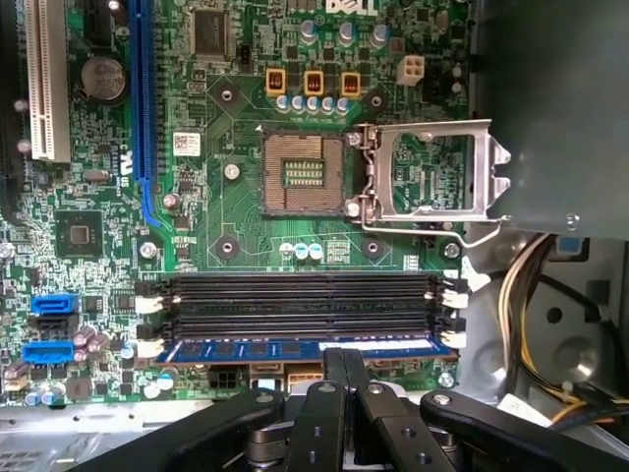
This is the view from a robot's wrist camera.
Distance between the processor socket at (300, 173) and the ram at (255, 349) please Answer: About 0.089 m, straight-line.
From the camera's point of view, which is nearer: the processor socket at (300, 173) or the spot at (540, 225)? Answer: The spot at (540, 225).
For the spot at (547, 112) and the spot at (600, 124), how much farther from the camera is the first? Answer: The spot at (547, 112) is farther by 0.026 m.
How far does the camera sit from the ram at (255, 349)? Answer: Approximately 0.180 m.
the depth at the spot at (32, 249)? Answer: It's roughly 0.188 m from the lens.
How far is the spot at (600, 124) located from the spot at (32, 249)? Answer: Around 0.247 m.
